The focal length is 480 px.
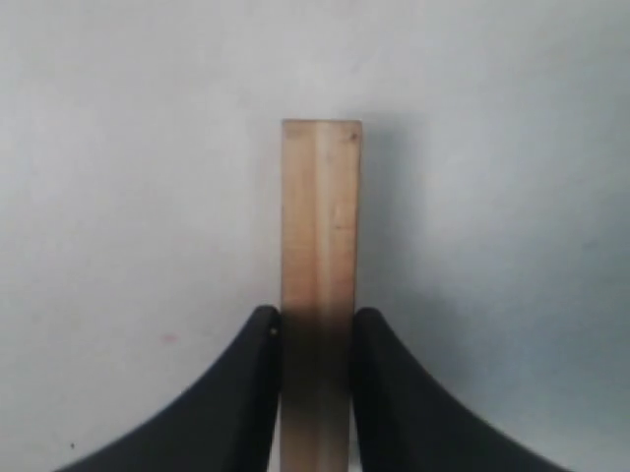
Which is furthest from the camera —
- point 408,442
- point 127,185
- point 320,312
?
point 127,185

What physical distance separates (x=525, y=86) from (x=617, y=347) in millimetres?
82

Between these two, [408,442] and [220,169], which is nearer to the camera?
[408,442]

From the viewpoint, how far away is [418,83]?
0.126m

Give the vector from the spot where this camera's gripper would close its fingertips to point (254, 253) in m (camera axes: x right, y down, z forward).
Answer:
(-0.018, -0.021, 0.015)

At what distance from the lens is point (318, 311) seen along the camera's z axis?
0.108 m

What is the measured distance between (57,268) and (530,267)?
131 mm

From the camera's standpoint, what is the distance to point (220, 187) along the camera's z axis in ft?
0.427

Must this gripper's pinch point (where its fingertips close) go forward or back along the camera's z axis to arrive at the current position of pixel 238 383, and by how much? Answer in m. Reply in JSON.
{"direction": "back", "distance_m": 0.041}

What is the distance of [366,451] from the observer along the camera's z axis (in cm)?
6.2

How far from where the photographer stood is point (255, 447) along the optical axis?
0.206 feet

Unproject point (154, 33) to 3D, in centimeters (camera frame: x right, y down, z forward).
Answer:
(-3.9, -4.4, 12.0)

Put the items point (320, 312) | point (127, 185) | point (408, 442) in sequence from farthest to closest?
point (127, 185) → point (320, 312) → point (408, 442)

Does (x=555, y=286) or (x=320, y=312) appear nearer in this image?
(x=320, y=312)

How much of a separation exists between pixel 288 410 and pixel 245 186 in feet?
0.228

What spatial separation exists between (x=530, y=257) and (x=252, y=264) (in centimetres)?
7.8

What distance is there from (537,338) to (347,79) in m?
0.092

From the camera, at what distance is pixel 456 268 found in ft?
0.451

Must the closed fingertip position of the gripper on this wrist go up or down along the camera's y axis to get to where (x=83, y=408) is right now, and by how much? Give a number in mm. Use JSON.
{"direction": "down", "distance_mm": 24}

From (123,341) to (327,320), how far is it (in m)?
0.066

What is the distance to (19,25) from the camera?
0.119m

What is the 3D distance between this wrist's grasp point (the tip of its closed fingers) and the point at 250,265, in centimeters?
3.0

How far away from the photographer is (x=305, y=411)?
0.073 m

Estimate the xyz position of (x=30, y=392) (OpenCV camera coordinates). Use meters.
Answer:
(-0.081, 0.051, 0.140)

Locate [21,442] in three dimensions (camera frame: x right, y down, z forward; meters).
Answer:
(-0.085, 0.066, 0.142)

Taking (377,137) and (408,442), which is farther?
(377,137)

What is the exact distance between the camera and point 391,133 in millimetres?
129
